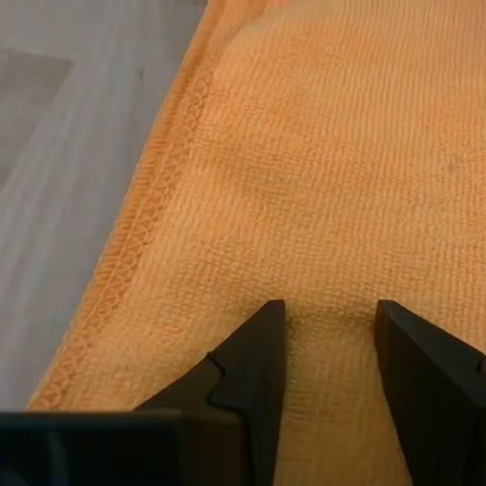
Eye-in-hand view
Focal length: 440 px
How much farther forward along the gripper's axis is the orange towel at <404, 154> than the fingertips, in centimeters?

Counting only the direction the gripper points, the orange towel at <404, 154> is ahead of the jaw tips by 3.3 cm.

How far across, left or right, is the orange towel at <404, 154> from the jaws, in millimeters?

Compared with the fingertips, the orange towel at <404, 154> sits off to the side by 22 mm right.

